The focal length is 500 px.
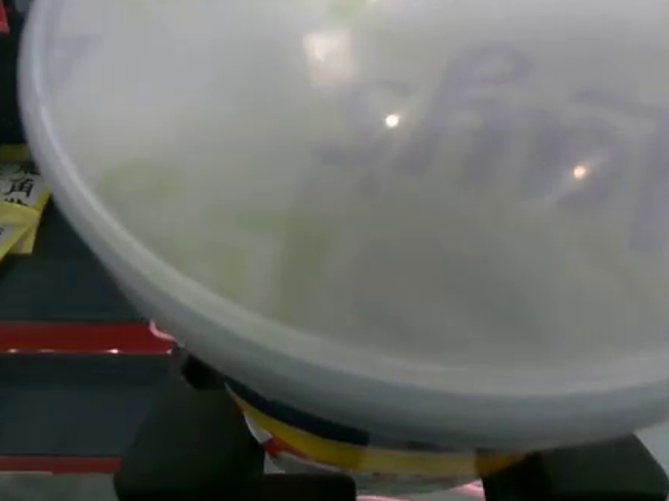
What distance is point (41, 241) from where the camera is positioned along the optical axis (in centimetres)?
65.8

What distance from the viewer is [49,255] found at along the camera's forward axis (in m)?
0.646

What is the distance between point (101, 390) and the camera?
0.934 metres

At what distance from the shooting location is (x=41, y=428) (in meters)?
0.892

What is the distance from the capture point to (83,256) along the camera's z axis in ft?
2.110

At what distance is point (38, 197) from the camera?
67.0 centimetres

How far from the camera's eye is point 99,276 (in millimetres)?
627

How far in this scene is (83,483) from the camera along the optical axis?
3.004ft
